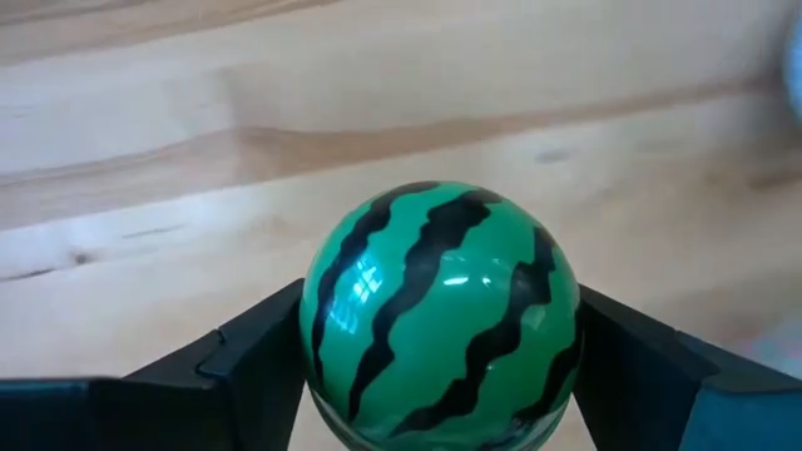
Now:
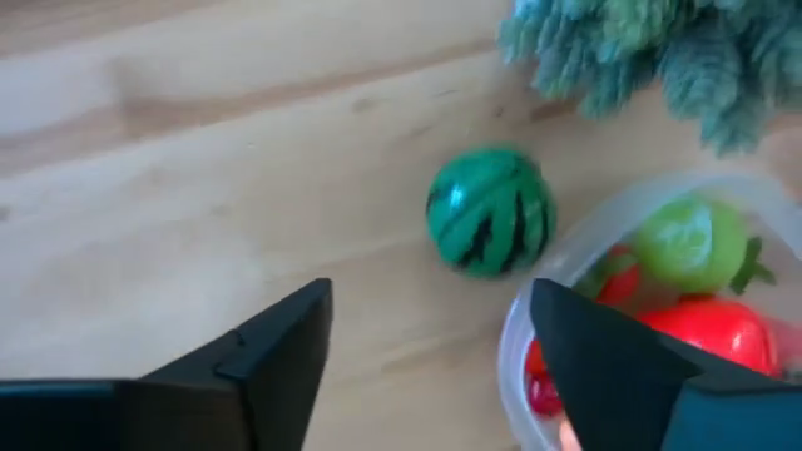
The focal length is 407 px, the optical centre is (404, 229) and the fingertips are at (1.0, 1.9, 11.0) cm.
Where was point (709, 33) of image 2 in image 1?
out of view
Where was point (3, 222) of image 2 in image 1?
[87, 265]
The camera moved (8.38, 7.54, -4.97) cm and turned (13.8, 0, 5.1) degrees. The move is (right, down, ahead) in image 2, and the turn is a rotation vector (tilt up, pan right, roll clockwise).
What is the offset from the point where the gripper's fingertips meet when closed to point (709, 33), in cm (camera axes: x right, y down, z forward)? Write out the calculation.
In image 1: out of view, so can't triangulate
Depth ≈ 13.1 cm
Right of the camera ≈ 10.0 cm
Down from the camera ≈ -6.4 cm
From the fingertips = (right, down, depth) − fingertips = (10.0, -6.4, 13.1) − (1.0, 1.9, 11.0) = (9.0, -8.3, 2.1) cm
Would closing now pinch that exact spot? no
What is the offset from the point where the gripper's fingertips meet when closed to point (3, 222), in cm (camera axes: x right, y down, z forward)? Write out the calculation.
In image 1: (87, 265)
Lens distortion: small
Without the rotation = (87, 265) rotated by (-13.8, 0, -5.1) degrees = (77, 399)
Disparity in y = 399 − 222 = 177 px
Pixels from centre = 399 − 229 = 170 px
Depth = (focal length × move down − pixels from centre × move ahead) / disparity = (407 × 7.54 − 170 × (-4.97)) / 177 = (3068.78 − (-844.9)) / 177 = 3913.68 / 177 = 22.1 cm
Right of the camera ≈ -22.0 cm
Down from the camera ≈ -0.4 cm
From the fingertips = (right, down, depth) − fingertips = (-22.0, -0.4, 22.1) − (1.0, 1.9, 11.0) = (-23.0, -2.3, 11.1) cm
Would closing now pinch that exact spot? no
